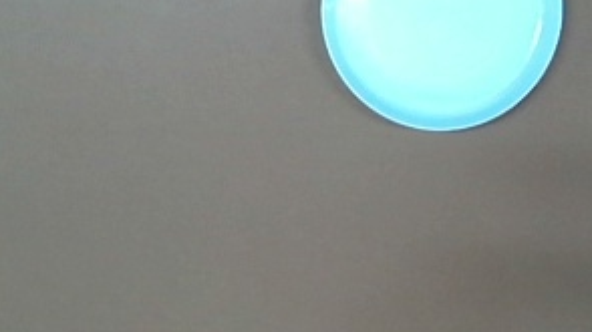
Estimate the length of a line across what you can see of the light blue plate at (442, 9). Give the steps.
Actual size: about 18.4 cm
Opposite edges: (323, 9), (560, 9)
Size in pixels = 560 - 323 = 237 px
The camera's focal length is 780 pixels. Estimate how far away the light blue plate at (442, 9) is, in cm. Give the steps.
Distance = focal length * actual size / size in pixels = 780 * 18.4 / 237 = 60.6 cm
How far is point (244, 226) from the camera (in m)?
0.649
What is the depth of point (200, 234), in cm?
65.1
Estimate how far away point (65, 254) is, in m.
0.657
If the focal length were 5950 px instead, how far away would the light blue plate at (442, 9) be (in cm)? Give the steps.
Distance = focal length * actual size / size in pixels = 5950 * 18.4 / 237 = 461.9 cm
